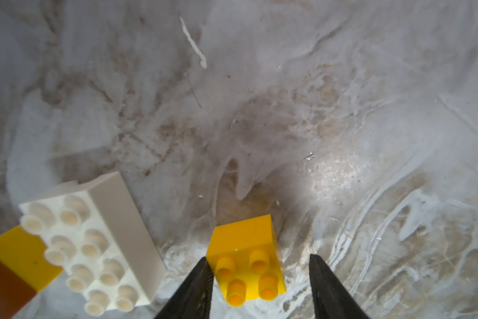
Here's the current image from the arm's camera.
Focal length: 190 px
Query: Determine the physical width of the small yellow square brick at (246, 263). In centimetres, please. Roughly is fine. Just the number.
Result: 3
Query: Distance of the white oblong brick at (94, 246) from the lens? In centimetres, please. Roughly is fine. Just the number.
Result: 8
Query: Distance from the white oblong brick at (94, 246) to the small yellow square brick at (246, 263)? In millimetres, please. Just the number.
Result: 67
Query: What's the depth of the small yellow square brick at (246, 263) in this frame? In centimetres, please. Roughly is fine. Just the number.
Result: 9
